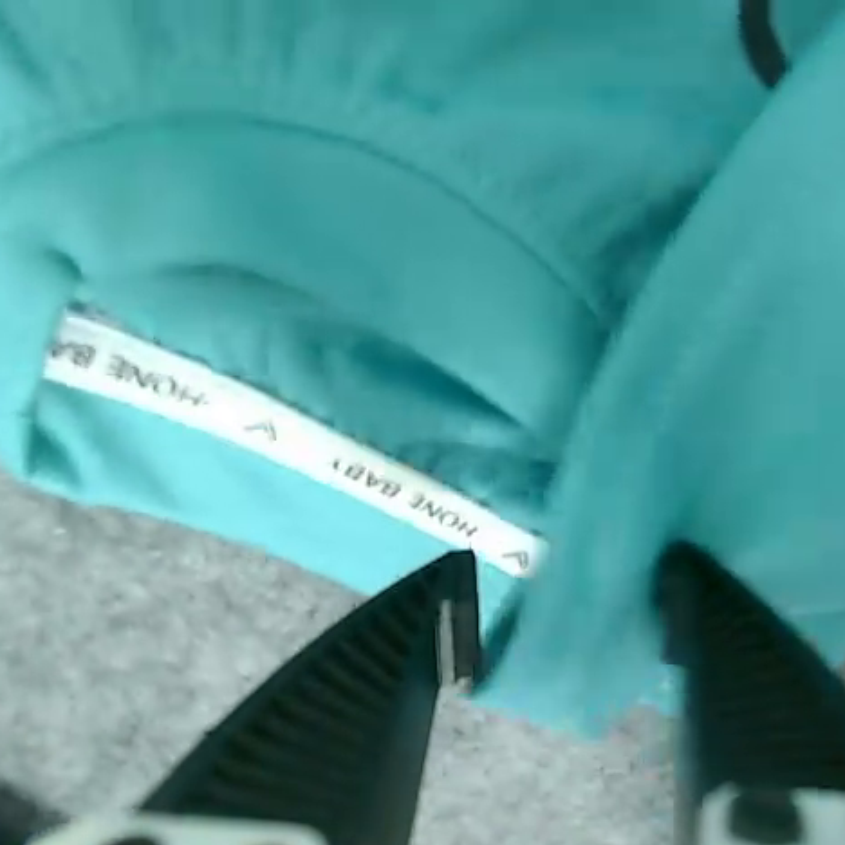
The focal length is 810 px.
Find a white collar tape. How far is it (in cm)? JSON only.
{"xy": [297, 443], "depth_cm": 12.4}
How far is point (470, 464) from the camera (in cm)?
13.0
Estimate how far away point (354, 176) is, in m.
0.109
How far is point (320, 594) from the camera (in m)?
0.151
